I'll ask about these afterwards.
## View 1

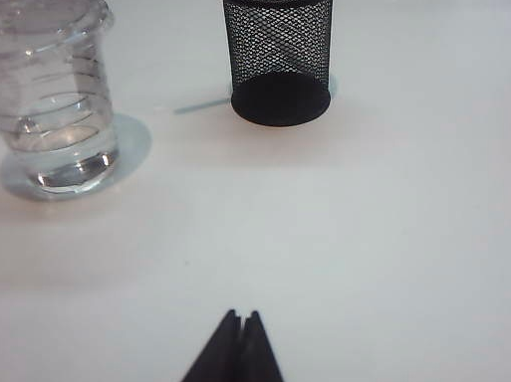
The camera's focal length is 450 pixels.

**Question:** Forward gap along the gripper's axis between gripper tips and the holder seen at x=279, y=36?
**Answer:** 0.259 m.

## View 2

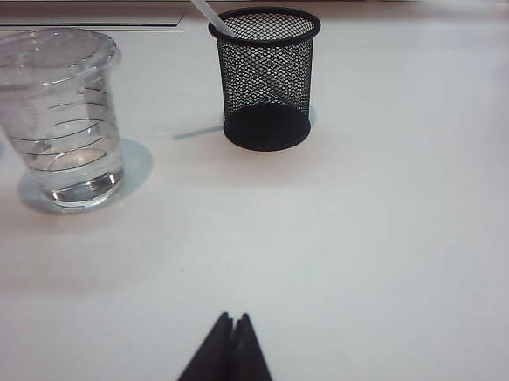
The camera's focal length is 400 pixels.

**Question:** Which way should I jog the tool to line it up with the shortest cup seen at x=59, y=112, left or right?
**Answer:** Left, judging by the image.

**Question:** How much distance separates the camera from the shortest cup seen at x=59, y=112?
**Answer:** Roughly 0.243 m.

